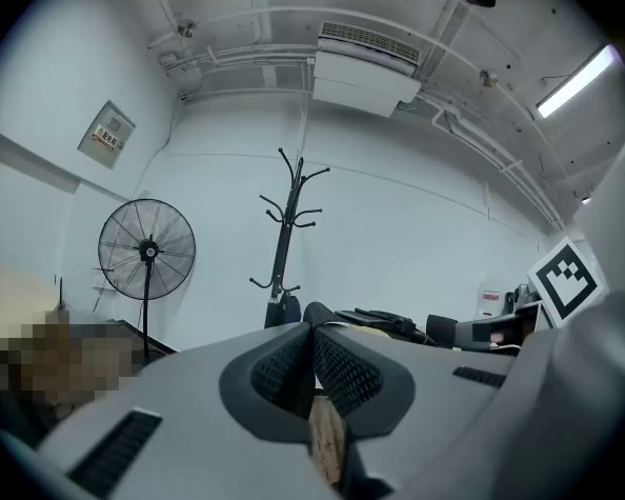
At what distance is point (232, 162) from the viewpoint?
4.671 ft

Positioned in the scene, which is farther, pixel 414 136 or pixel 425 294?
pixel 414 136

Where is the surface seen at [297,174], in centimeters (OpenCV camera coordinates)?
(-8.6, -42.9, 84.3)

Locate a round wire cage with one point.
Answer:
(146,251)

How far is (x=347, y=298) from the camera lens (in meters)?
1.357

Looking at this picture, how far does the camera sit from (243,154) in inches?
56.73

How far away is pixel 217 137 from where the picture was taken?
144.7cm

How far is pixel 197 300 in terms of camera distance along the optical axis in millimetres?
1256

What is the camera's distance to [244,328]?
4.157 ft

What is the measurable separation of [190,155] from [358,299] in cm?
237.7

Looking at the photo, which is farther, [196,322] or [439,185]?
[439,185]

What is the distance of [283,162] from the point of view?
145.6 centimetres

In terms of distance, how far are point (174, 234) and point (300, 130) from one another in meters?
1.635

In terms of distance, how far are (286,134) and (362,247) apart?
1.454 meters

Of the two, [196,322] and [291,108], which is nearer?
[196,322]

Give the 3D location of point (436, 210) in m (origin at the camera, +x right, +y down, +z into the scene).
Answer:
(1.405, -0.448, 1.515)

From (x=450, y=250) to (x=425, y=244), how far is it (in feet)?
1.298

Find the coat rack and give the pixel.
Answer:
(287,231)

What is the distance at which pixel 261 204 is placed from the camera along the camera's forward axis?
139.7 centimetres

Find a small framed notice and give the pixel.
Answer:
[105, 136]
